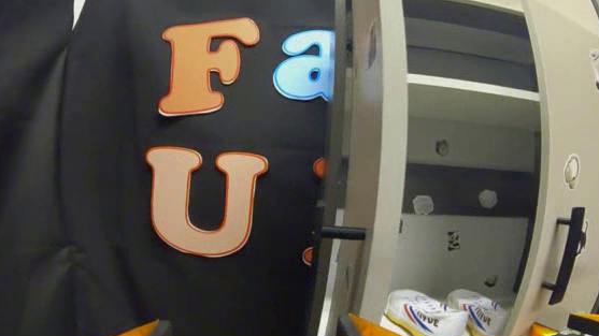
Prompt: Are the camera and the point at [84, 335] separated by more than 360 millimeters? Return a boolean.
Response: true

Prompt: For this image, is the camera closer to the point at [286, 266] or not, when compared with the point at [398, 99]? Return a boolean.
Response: false

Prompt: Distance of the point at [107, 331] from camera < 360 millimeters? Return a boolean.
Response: false

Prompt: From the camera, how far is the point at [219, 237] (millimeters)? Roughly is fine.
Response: Around 806 millimeters.

